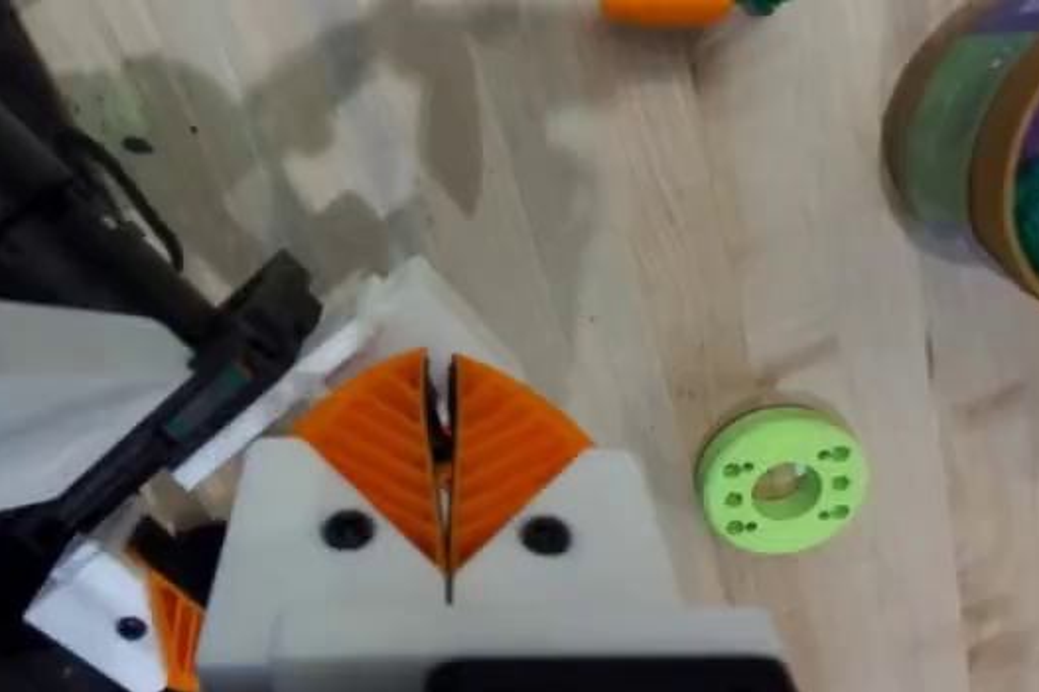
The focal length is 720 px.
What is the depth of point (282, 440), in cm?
16.0
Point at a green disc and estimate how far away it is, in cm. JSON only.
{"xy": [781, 470], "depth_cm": 41.5}
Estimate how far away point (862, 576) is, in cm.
44.3
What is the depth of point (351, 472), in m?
0.157
